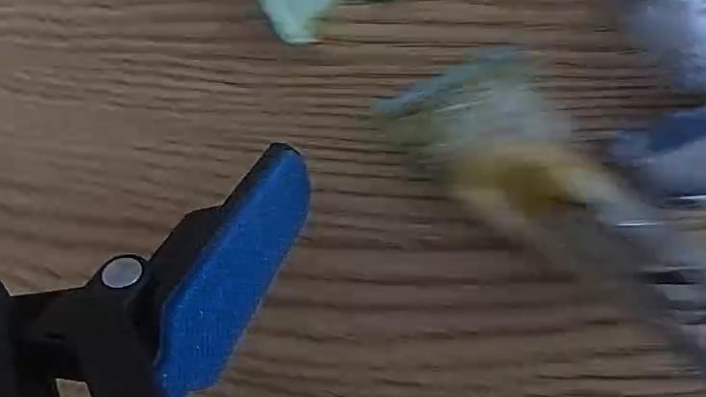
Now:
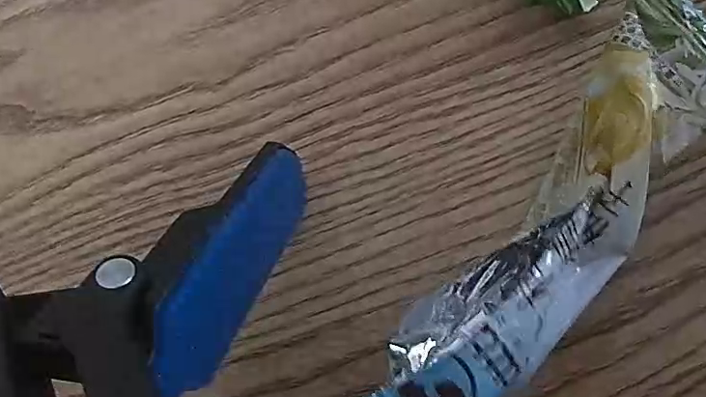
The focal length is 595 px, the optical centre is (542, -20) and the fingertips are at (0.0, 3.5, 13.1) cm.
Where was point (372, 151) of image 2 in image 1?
[126, 83]
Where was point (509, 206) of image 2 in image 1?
[181, 169]
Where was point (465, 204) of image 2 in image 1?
[157, 151]
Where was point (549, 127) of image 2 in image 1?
[233, 123]
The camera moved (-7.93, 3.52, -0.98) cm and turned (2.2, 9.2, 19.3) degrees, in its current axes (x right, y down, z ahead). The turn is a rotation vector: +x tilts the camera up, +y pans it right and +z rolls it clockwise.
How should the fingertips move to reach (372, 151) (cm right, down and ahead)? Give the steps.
Match in image 1: (126, 83)
Lens distortion: too large to triangulate
Depth by eye ≈ 12.0 cm
Right of the camera ≈ -3.6 cm
Down from the camera ≈ 3.7 cm
Offset = (right, down, depth) − fingertips = (-3.6, 3.7, 12.0) − (0.0, 3.5, 13.1) = (-3.6, 0.2, -1.1) cm
Would the fingertips close on that exact spot? maybe
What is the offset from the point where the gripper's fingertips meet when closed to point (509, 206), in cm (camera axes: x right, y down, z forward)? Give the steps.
Match in image 1: (181, 169)
Lens distortion: too large to triangulate
Depth by eye ≈ 11.3 cm
Right of the camera ≈ -0.7 cm
Down from the camera ≈ 4.5 cm
Offset = (right, down, depth) − fingertips = (-0.7, 4.5, 11.3) − (0.0, 3.5, 13.1) = (-0.7, 1.0, -1.8) cm
Would the fingertips close on that exact spot? yes
